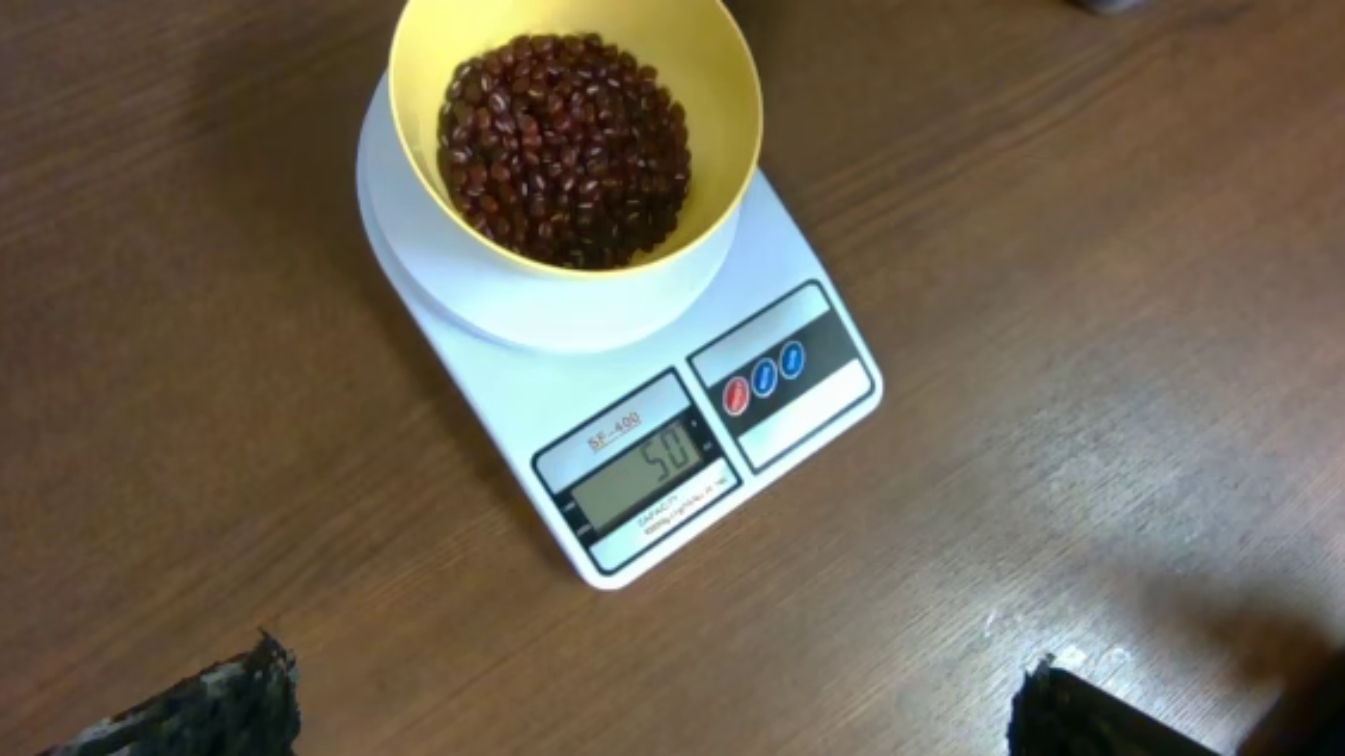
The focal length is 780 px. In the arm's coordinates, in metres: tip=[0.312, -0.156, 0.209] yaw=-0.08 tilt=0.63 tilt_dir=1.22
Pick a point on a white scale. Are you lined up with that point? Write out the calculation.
White scale: at (652, 413)
Where the gripper would land, going straight down: (557, 593)
Offset right in the picture ≈ 0.033 m
Offset up in the picture ≈ 0.071 m
Picture right, in the arm's axes = (cos(yaw), sin(yaw)) = (cos(-0.08), sin(-0.08)) = (0.997, -0.080)
Picture up, in the arm's axes = (-sin(yaw), cos(yaw)) = (0.080, 0.997)
Move = offset right × picture right + offset up × picture up = 0.033 × (0.997, -0.080) + 0.071 × (0.080, 0.997) = (0.039, 0.068) m
Target = tip + move = (0.312, -0.156) + (0.039, 0.068) = (0.351, -0.088) m
Length of the move = √(0.039² + 0.068²) = 0.078 m
Lined up (within 0.02 m)? 0.078 ≥ 0.02, so no
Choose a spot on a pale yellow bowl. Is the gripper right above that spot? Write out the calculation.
Pale yellow bowl: at (704, 70)
Where the gripper would land, going straight down: (557, 593)
Offset right in the picture ≈ 0.042 m
Offset up in the picture ≈ 0.190 m
Picture right, in the arm's axes = (cos(yaw), sin(yaw)) = (cos(-0.08), sin(-0.08)) = (0.997, -0.080)
Picture up, in the arm's axes = (-sin(yaw), cos(yaw)) = (0.080, 0.997)
Move = offset right × picture right + offset up × picture up = 0.042 × (0.997, -0.080) + 0.190 × (0.080, 0.997) = (0.057, 0.186) m
Target = tip + move = (0.312, -0.156) + (0.057, 0.186) = (0.369, 0.030) m
Length of the move = √(0.057² + 0.186²) = 0.195 m
Lined up (within 0.02 m)? 0.195 ≥ 0.02, so no
